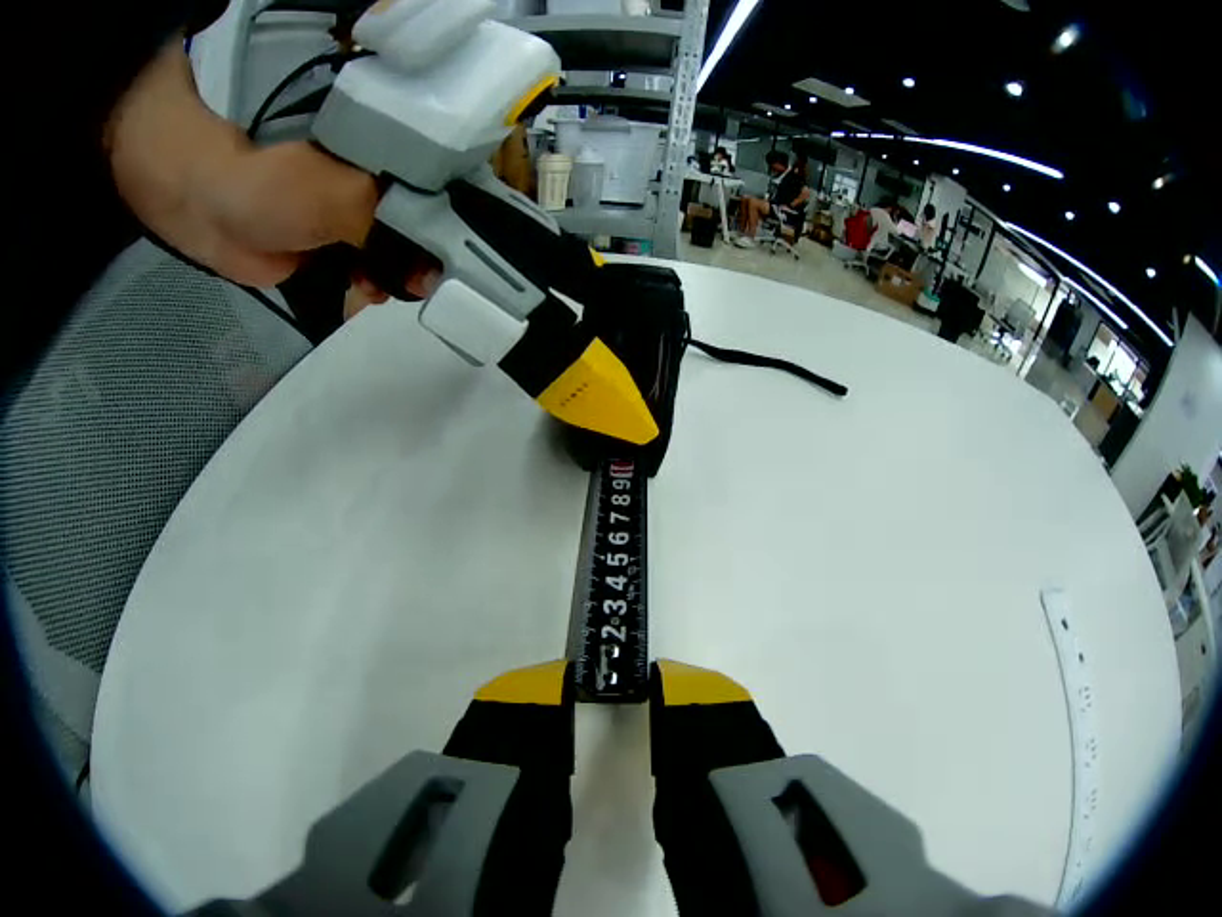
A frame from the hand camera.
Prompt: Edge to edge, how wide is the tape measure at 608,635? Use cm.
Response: roughly 2.5 cm

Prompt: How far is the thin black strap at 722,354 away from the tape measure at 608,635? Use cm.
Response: roughly 22.4 cm

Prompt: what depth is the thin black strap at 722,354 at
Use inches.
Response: roughly 11.0 in

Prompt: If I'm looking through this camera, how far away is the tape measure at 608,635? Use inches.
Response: roughly 4.8 in

